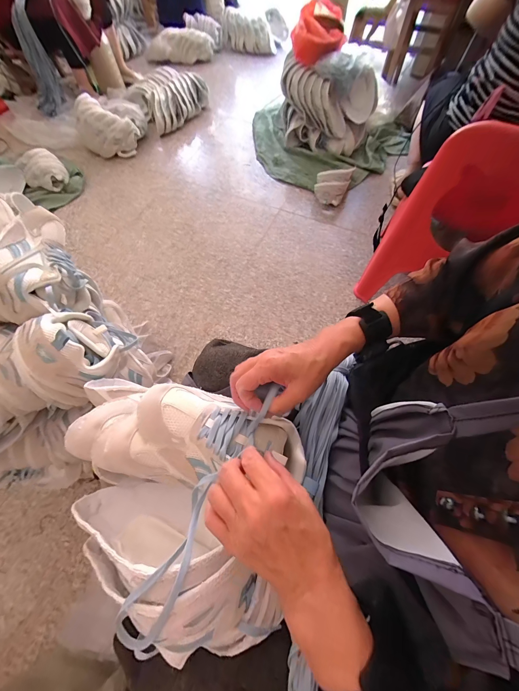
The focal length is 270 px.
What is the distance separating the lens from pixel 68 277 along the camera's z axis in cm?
48.5

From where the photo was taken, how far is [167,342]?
965 mm

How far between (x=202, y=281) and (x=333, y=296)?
20.60 inches

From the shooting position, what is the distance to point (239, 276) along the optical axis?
1.093m

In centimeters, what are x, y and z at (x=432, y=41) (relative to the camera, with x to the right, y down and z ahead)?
(100.5, -176.4, 155.4)

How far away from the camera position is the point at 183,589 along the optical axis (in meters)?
0.258

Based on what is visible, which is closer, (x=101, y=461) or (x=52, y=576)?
(x=101, y=461)

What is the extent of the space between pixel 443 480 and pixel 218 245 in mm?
1141

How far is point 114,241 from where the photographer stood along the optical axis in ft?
4.002

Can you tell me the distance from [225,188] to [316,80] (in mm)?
630

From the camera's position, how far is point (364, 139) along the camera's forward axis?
1.433m

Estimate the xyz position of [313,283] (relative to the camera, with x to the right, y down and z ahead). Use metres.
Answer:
(0.217, -0.248, 1.071)

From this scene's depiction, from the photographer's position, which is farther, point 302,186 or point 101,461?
point 302,186

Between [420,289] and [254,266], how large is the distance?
86.8 cm

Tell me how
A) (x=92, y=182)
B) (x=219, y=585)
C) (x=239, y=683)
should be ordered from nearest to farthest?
(x=219, y=585)
(x=239, y=683)
(x=92, y=182)

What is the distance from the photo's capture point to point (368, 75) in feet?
4.374

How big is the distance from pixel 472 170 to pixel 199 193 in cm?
114.7

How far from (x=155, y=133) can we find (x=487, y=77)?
61.02 inches

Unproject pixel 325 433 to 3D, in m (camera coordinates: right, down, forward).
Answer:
(0.096, 0.129, 0.393)

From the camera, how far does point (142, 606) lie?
0.256 meters

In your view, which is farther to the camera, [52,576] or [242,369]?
[52,576]

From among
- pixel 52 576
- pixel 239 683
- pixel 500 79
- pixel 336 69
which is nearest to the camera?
pixel 239 683

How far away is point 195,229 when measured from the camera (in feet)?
4.027
